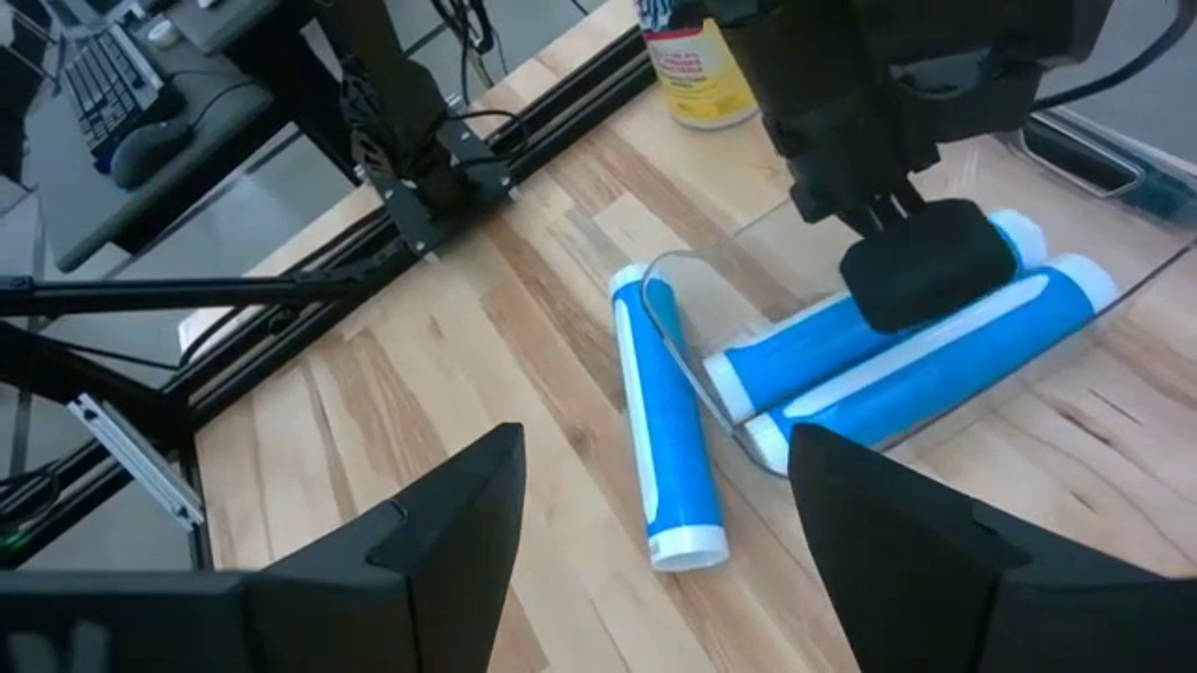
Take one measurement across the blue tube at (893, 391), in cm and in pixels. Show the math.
Actual size: about 22.3 cm
Edge pixels: (764, 459), (1110, 278)
Size in pixels = sqrt((1110 - 764)^2 + (459 - 278)^2) = 390 px
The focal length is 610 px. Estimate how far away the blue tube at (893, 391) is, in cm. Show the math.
Distance = focal length * actual size / size in pixels = 610 * 22.3 / 390 = 34.9 cm
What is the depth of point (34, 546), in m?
0.609
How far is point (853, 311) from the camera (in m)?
0.387
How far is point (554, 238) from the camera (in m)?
0.578
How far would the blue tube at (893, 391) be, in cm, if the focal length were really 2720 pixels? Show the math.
Distance = focal length * actual size / size in pixels = 2720 * 22.3 / 390 = 155.5 cm
